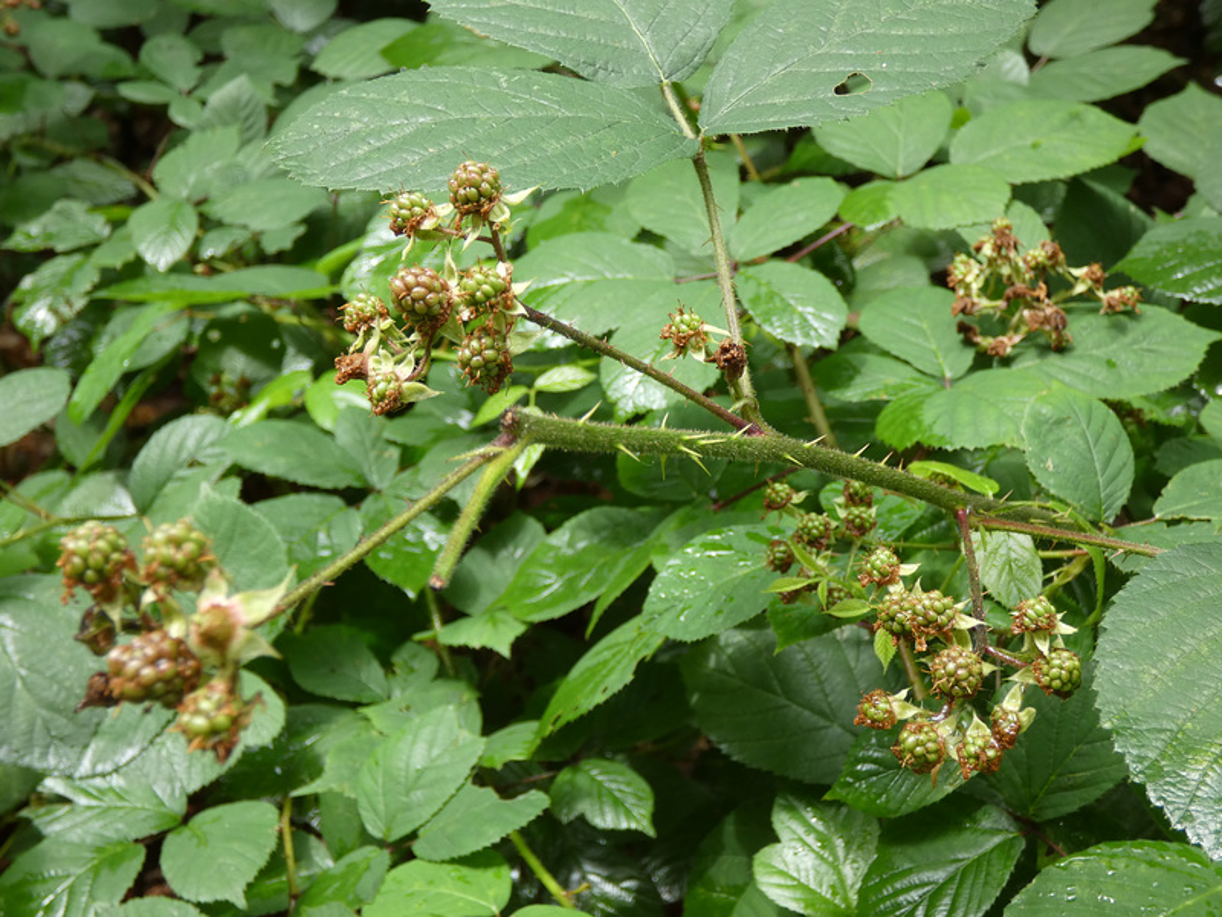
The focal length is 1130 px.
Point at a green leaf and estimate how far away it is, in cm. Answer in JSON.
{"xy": [477, 132], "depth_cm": 22.8}
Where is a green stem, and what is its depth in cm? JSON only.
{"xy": [799, 459], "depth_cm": 22.6}
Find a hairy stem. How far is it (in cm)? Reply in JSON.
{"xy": [633, 364], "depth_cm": 21.6}
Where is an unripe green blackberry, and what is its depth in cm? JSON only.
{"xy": [151, 670], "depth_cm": 16.5}
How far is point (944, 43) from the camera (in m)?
0.249
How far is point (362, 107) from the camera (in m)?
0.231
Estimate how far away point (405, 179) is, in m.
0.218
